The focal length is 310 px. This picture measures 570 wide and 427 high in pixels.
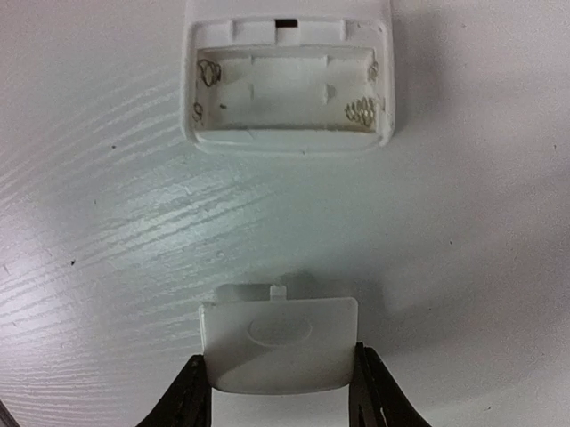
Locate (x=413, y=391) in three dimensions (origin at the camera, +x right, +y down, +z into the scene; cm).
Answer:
(5.5, 7.3, 10.3)

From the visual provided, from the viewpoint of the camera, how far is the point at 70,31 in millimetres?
82

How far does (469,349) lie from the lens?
9.8 centimetres

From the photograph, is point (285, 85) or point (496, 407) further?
point (496, 407)

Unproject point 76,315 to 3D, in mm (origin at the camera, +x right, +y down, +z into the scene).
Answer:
(-86, 43, 105)

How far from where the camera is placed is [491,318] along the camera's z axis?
0.311 feet

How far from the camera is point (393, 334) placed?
9.8 cm

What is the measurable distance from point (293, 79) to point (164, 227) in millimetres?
61

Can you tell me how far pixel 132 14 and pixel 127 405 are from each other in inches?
6.47

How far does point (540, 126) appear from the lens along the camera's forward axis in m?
0.08

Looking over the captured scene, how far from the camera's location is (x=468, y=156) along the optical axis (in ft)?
0.28

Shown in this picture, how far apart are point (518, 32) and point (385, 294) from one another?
0.11 meters

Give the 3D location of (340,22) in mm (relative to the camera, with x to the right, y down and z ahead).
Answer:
(15, -46, 63)

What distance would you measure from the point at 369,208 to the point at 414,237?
18 mm

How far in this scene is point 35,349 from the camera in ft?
0.37

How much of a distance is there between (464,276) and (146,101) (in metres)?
0.12

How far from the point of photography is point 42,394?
0.12 meters

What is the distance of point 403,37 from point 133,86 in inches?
3.42

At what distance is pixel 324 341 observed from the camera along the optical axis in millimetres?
88
